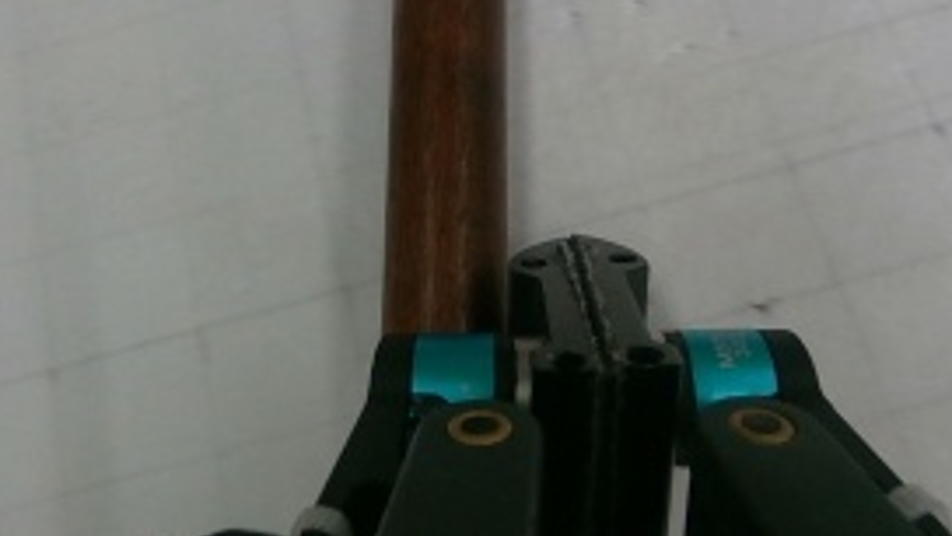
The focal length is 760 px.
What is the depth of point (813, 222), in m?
0.115
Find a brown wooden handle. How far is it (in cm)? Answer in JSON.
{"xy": [446, 197], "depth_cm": 9.2}
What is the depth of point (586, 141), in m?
0.121
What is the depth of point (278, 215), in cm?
12.2
